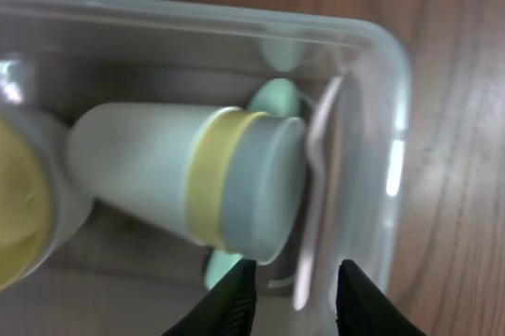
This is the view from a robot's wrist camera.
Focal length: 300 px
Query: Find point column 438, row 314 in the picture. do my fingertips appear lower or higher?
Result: The fingertips are higher in the picture.
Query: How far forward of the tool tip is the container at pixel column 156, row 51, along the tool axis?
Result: 0.146 metres.
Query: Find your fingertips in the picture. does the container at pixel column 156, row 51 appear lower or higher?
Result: The container at pixel column 156, row 51 is higher in the picture.
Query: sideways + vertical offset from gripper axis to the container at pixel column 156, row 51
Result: It's 0.090 metres left and 0.053 metres up in the gripper's frame.
